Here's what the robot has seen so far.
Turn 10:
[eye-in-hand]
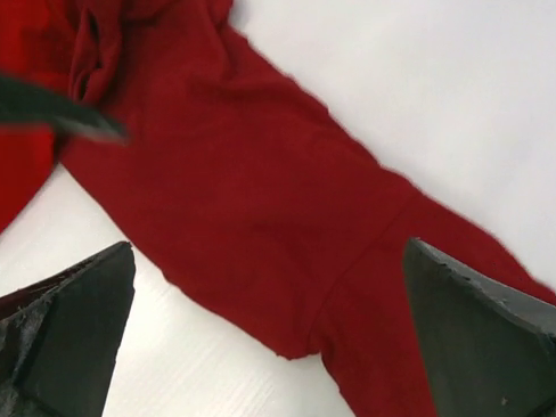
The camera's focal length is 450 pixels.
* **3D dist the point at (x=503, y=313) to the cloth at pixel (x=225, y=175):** 0.340 metres
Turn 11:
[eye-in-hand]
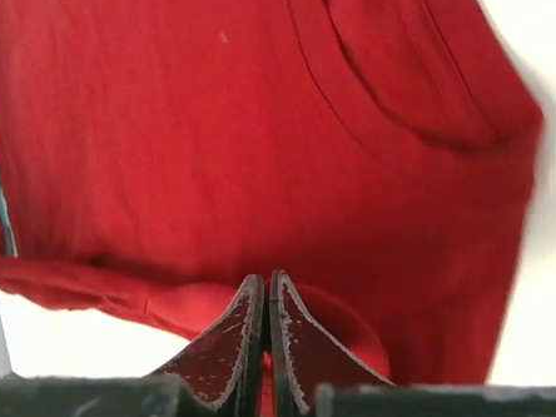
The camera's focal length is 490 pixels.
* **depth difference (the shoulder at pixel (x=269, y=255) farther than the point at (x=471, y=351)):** 0.070 metres
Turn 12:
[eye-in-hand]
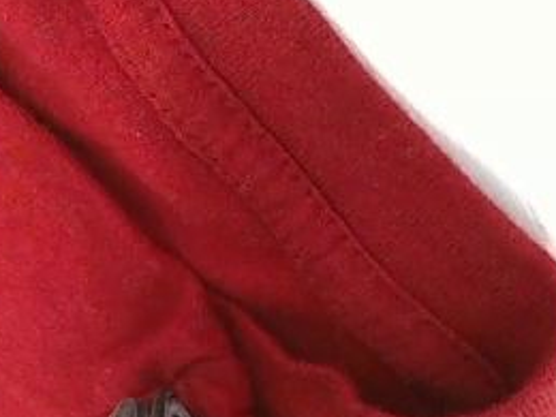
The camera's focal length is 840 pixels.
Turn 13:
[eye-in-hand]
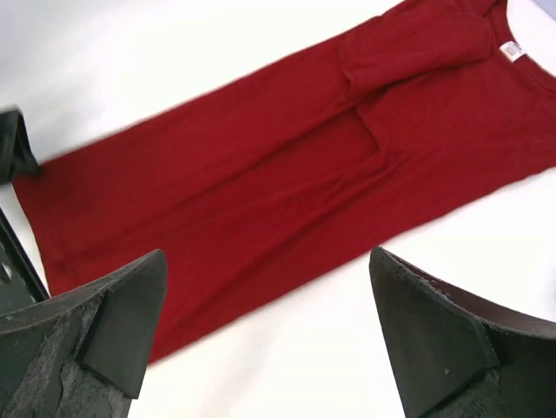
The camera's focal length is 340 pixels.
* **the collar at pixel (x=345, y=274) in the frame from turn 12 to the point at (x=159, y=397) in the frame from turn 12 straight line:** 0.039 metres
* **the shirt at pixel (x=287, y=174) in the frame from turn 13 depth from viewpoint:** 0.384 metres
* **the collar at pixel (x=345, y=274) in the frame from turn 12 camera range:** 0.123 metres
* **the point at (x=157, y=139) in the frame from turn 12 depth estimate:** 0.126 metres
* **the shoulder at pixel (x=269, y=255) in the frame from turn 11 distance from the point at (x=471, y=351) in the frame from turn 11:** 0.111 metres
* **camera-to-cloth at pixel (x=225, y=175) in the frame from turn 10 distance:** 0.411 metres
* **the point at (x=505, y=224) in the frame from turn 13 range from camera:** 0.374 metres
